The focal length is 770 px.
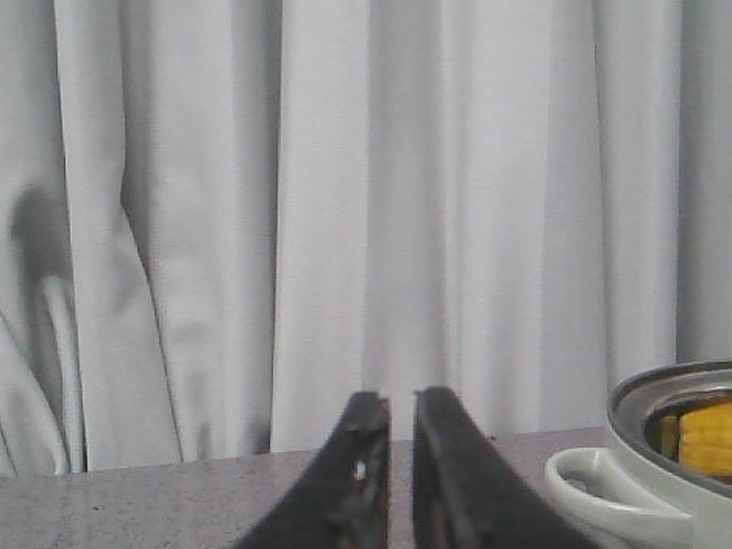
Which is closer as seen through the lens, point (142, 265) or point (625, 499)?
point (625, 499)

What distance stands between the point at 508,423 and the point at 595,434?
82 mm

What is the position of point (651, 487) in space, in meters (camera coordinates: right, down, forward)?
(0.113, 0.084, 0.304)

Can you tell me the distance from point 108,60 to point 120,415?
0.30 m

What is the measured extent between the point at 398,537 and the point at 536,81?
1.312ft

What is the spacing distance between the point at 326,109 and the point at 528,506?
600 mm

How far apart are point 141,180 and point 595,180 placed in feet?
1.34

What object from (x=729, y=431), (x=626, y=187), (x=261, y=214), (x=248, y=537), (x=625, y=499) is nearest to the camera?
(x=248, y=537)

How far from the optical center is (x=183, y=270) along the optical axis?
27.00 inches

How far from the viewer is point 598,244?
720 millimetres

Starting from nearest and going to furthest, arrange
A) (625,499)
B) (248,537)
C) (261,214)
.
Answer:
(248,537) → (625,499) → (261,214)

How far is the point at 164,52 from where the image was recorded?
659 millimetres

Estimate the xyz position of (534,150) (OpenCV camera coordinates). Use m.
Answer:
(0.152, -0.112, 0.685)

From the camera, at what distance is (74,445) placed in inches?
26.66

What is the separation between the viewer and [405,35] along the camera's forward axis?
0.68 metres

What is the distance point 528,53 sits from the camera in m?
0.67

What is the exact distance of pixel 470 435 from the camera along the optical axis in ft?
0.31

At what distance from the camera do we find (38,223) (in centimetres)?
64.8

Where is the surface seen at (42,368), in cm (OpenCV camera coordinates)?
(-27.4, 8.0, 67.2)

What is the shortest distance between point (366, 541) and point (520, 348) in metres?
0.67

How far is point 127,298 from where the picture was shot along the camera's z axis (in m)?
0.66

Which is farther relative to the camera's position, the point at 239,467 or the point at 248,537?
the point at 239,467

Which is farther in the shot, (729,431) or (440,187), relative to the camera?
(440,187)
